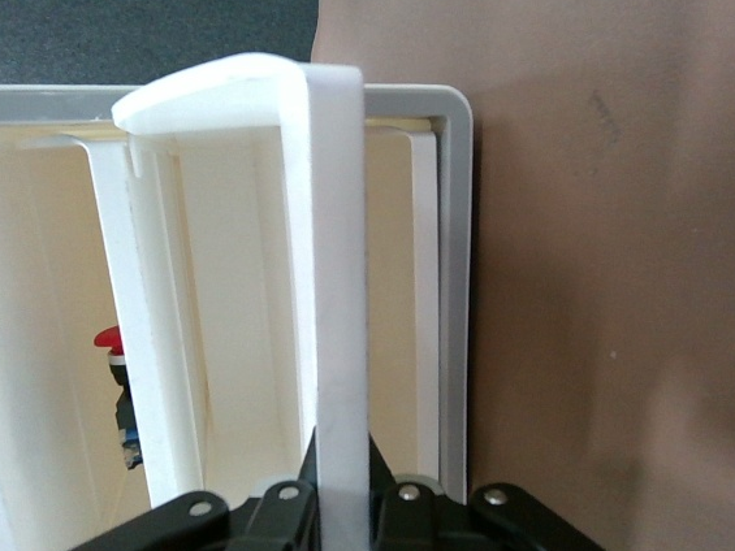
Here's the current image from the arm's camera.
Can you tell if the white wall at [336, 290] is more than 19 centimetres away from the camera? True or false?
false
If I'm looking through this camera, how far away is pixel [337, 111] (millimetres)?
104 millimetres
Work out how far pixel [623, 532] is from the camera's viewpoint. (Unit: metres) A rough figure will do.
0.16 metres
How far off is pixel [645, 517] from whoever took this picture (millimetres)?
149 millimetres
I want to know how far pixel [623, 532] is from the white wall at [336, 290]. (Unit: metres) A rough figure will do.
0.13 metres
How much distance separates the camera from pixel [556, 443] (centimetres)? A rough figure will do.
19 centimetres
